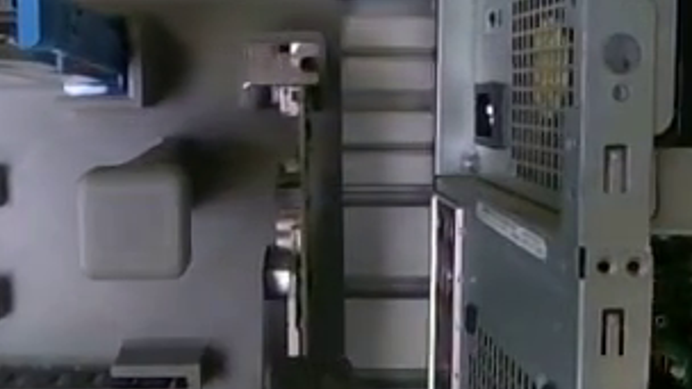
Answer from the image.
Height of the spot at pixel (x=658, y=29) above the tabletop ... 16.6 cm
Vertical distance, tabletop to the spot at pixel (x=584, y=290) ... 16.7 cm
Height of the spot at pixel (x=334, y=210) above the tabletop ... 0.0 cm
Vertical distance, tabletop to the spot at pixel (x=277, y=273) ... 7.1 cm
